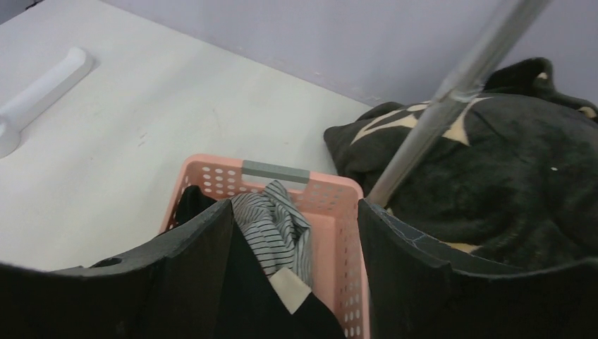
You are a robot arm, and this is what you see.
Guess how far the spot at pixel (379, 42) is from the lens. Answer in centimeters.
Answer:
Roughly 47.8 centimetres
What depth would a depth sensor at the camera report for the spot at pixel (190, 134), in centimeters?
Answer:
Roughly 46.2 centimetres
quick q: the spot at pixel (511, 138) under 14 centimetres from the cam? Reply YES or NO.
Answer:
NO
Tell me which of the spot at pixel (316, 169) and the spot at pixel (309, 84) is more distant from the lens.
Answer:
The spot at pixel (309, 84)
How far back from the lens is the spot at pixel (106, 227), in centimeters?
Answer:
Roughly 36.7 centimetres
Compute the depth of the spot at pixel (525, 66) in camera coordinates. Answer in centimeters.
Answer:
Roughly 42.0 centimetres
